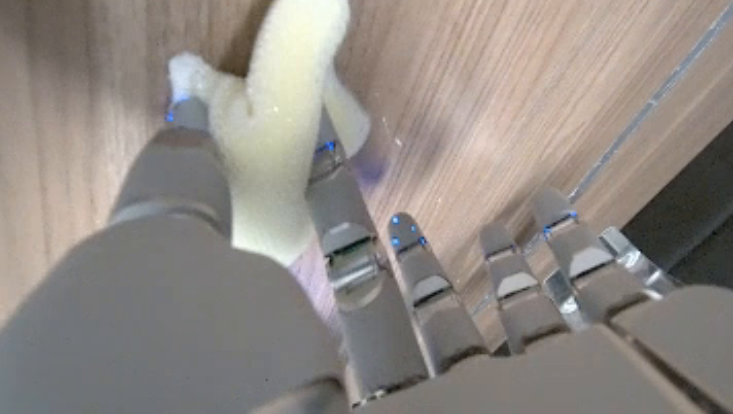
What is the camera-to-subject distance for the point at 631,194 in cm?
50.4

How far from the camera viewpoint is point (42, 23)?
105mm

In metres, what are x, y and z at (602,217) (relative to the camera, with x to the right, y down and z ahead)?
(0.270, 0.011, 0.502)

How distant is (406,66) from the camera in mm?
170

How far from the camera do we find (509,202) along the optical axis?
32.7 centimetres

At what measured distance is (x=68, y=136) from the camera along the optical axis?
0.124 meters

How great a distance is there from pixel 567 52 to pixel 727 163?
0.425 meters

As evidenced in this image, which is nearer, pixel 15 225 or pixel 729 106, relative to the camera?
pixel 15 225

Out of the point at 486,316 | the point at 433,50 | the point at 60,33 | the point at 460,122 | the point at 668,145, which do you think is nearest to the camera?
the point at 60,33

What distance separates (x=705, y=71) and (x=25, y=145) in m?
0.415

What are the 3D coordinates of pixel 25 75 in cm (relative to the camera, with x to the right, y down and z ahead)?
(-7.5, -2.6, 11.0)

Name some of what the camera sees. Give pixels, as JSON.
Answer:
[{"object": "sponge", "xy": [274, 75]}]

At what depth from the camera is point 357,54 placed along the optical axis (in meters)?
0.154

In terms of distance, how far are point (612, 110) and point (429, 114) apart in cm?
17.7

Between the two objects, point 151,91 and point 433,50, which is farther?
point 433,50

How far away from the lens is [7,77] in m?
0.108

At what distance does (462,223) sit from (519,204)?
6.4cm

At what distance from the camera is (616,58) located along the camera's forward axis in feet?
0.830
